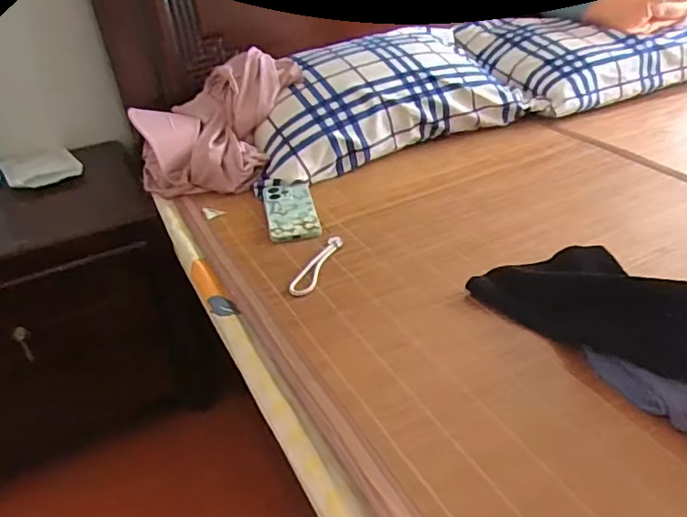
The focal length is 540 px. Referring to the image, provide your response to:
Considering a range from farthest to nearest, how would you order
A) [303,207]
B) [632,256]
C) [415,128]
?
[415,128], [303,207], [632,256]

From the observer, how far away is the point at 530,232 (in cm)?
77.8

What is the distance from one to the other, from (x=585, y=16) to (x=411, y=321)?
3.331 ft

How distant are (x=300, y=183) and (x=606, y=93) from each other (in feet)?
2.227

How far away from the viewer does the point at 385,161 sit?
1.024 m

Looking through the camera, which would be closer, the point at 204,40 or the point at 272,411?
the point at 272,411

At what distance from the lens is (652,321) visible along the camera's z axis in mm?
613

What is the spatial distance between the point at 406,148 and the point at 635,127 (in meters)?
0.461

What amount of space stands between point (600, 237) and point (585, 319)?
17.9 cm

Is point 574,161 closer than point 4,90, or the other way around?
point 574,161

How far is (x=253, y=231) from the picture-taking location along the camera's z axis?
2.778 feet

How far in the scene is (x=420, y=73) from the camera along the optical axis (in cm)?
103.1

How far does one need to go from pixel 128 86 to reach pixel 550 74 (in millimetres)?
858

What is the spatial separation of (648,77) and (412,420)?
1.041 m

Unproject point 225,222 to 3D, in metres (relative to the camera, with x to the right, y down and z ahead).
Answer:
(-0.189, -0.058, 0.869)

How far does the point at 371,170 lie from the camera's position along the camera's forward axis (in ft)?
3.251

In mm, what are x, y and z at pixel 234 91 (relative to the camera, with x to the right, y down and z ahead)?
(-201, -308, 1003)

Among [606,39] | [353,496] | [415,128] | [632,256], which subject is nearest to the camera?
[353,496]

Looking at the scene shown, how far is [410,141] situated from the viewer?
3.367ft

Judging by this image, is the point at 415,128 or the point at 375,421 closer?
the point at 375,421

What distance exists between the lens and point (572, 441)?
48.8cm

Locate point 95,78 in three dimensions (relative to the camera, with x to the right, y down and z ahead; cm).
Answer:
(-61.0, -44.2, 133.7)

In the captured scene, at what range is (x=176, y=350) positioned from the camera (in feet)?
3.736
